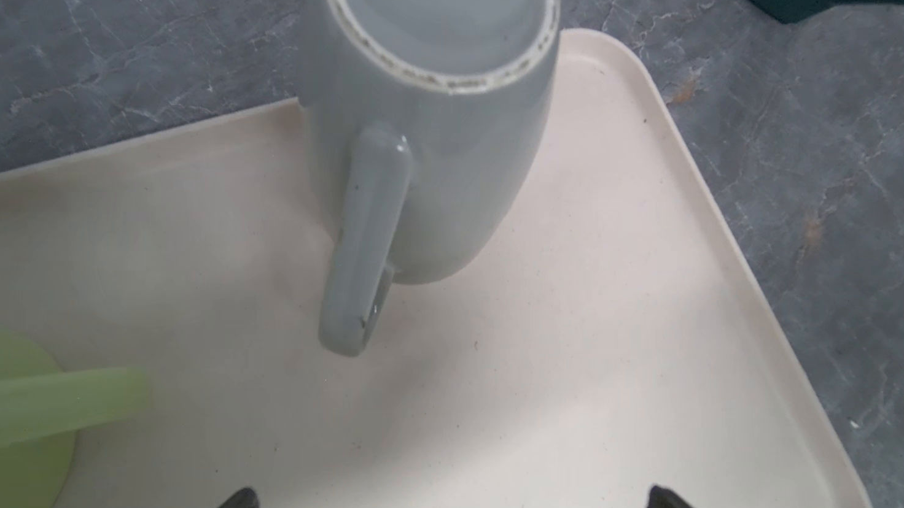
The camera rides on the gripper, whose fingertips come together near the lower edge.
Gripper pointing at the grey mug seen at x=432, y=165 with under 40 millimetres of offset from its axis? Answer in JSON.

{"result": false}

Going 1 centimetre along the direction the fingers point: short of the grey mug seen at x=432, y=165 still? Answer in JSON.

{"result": true}

